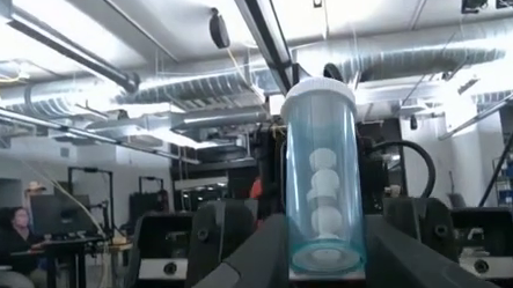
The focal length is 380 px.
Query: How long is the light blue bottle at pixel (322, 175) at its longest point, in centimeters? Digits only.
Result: 6.5
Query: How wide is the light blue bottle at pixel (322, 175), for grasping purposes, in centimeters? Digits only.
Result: 2.2
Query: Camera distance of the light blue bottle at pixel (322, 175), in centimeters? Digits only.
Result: 11.2
